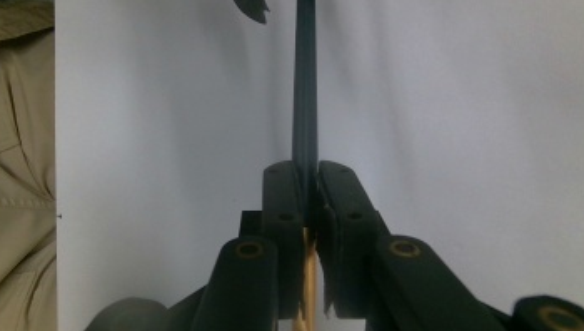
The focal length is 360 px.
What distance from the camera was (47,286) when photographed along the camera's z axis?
0.849ft

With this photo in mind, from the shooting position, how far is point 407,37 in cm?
17.7

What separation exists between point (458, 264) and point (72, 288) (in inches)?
7.03

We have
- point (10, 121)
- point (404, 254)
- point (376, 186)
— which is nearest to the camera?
point (404, 254)

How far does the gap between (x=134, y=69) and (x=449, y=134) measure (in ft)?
0.52

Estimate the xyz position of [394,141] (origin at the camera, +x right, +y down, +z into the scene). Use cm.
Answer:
(4.7, -1.1, 16.9)

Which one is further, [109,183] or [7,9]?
[7,9]

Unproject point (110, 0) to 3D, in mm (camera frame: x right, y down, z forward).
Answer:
(-99, -90, 194)

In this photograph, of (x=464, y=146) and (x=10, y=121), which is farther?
(x=10, y=121)

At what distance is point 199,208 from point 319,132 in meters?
0.07

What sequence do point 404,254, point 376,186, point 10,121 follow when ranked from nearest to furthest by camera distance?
1. point 404,254
2. point 376,186
3. point 10,121

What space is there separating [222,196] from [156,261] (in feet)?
0.14

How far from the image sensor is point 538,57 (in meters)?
0.17

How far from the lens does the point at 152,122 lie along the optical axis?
7.09 inches

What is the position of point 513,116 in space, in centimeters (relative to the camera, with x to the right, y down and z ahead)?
(9.9, -2.2, 16.7)

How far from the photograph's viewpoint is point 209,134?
0.18 m

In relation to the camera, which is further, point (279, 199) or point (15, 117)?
point (15, 117)

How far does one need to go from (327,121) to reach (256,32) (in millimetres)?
59

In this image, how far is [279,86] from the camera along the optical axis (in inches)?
7.01

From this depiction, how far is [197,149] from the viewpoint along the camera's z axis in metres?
0.18

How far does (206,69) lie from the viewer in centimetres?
18.3

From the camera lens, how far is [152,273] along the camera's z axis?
6.58 inches
